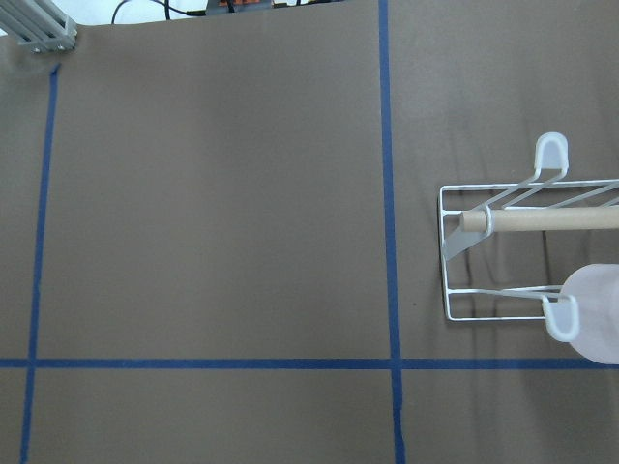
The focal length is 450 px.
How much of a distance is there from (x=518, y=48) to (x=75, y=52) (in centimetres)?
51.5

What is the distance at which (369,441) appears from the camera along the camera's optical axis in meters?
0.425

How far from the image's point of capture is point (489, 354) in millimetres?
423

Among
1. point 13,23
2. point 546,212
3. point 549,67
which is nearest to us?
point 546,212

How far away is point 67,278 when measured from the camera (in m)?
0.500

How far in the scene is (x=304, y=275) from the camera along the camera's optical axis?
46.2 cm

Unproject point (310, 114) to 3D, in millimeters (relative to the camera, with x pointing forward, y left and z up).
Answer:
(493, 0, 128)

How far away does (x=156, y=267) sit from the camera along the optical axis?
0.487 meters

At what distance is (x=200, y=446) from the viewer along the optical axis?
0.447 m

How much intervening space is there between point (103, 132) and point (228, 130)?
154mm

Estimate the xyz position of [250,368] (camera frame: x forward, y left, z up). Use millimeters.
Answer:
(454, 61, -140)

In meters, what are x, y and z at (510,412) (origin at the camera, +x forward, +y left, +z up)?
(0.411, -0.184, -0.168)

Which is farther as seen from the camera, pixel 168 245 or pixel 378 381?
pixel 168 245

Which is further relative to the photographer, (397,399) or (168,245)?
(168,245)

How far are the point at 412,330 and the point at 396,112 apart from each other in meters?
0.228

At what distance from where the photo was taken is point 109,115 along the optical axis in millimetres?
529

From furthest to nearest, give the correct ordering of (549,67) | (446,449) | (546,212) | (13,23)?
(13,23)
(549,67)
(446,449)
(546,212)

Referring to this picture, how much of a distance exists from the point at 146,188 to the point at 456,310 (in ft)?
1.171

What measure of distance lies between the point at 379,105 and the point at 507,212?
0.804 feet

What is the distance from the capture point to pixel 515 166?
45.1 cm

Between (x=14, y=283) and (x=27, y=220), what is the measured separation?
2.89 inches

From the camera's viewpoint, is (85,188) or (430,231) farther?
(85,188)

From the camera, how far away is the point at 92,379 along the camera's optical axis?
1.561ft
